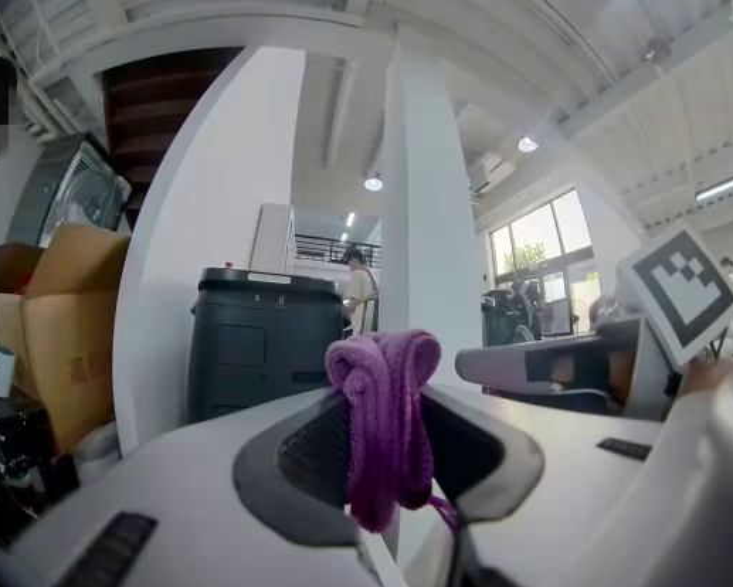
**Question:** Between point (367, 417) and point (309, 281), which is further from where the shot was taken? Tell me briefly.
**Answer:** Of point (309, 281) and point (367, 417), the one farther from the camera is point (309, 281).

**Question:** Tell me which of point (547, 168) and point (226, 271) is more distant from the lens. Tell me briefly.
**Answer:** Comparing point (226, 271) and point (547, 168), the more distant object is point (547, 168).

**Question:** Depth comparison between point (515, 237) and point (305, 135): which is farther? Tell me briefly.
**Answer:** Between point (515, 237) and point (305, 135), the object deeper in the scene is point (515, 237).

